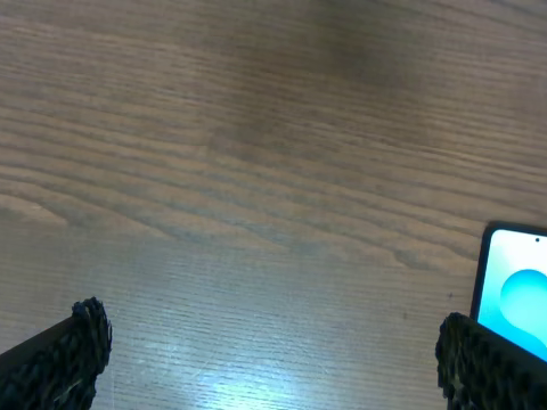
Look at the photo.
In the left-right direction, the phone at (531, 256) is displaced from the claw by 7.6 in right.
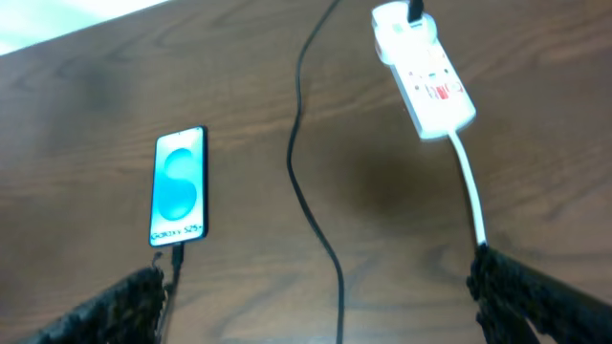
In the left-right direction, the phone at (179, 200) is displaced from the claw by 6.2 in left.
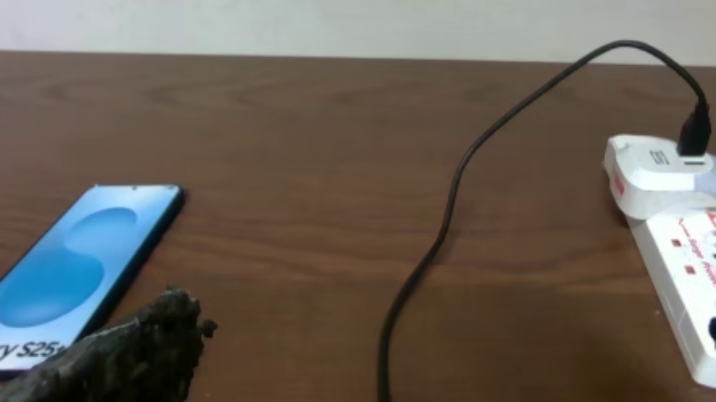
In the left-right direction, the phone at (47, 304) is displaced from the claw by 8.7 in left.
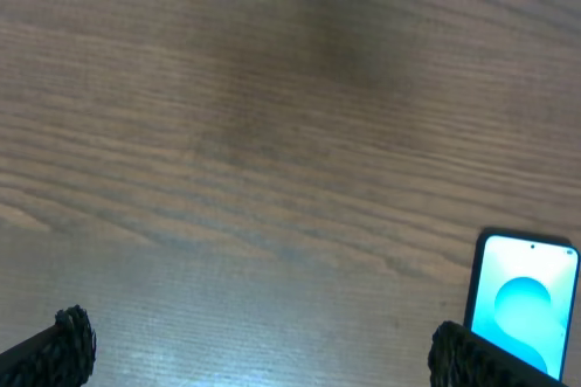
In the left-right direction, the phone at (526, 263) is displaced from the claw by 7.6 in right.
